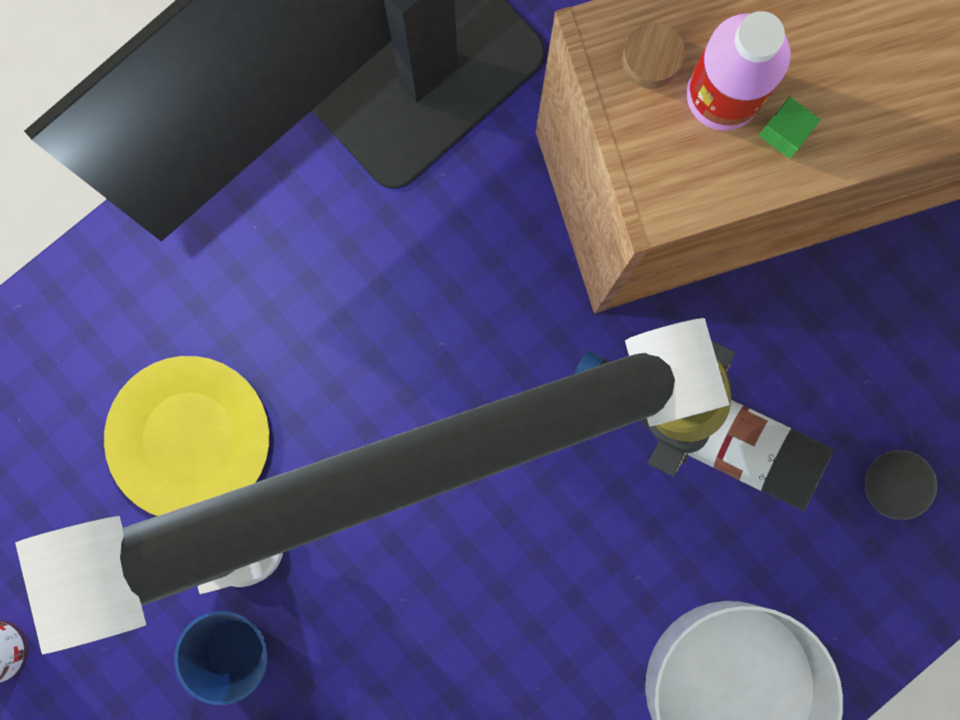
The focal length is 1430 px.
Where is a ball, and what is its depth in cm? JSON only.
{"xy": [900, 484], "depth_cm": 133.6}
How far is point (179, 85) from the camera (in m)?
1.009
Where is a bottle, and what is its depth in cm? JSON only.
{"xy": [738, 70], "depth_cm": 95.0}
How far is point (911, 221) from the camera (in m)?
1.425
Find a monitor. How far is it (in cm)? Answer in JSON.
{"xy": [268, 78], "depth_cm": 113.2}
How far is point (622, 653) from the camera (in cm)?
138.6
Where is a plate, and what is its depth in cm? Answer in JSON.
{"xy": [185, 434], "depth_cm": 140.0}
